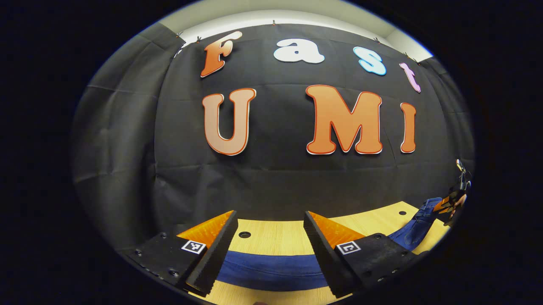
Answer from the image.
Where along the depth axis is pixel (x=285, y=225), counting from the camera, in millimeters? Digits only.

632

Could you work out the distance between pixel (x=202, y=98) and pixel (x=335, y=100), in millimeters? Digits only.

612

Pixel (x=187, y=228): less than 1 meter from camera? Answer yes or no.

yes

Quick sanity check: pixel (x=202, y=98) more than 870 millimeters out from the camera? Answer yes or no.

no

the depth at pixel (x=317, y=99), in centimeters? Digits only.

46.6

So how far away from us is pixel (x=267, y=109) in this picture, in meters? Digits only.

0.512

